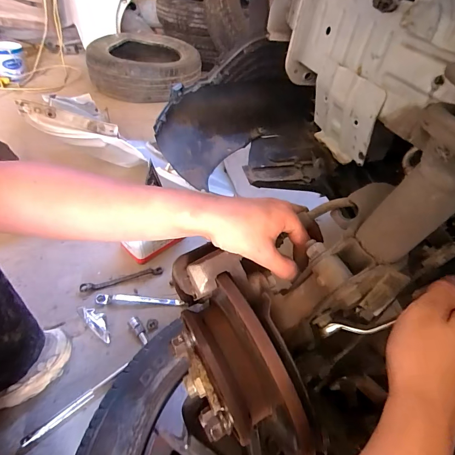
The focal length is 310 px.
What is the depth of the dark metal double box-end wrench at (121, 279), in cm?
78.1
